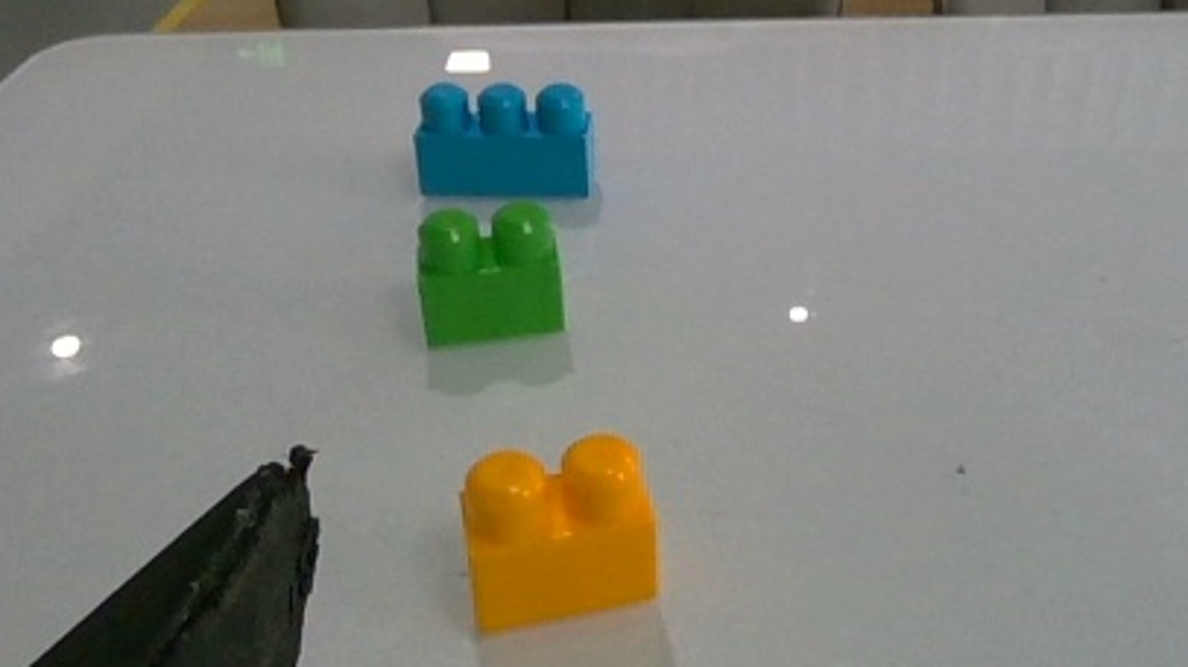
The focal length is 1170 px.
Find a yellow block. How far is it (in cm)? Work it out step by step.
Pixel: (560, 533)
Endpoints: (465, 549), (658, 514)
Size in pixels = sqrt((658 - 465)^2 + (549 - 514)^2) = 196 px
Actual size: about 6.4 cm
Depth = focal length * actual size / size in pixels = 1170 * 6.4 / 196 = 38.2 cm
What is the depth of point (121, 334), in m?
0.555
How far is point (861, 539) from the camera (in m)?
0.431
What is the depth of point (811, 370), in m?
0.520
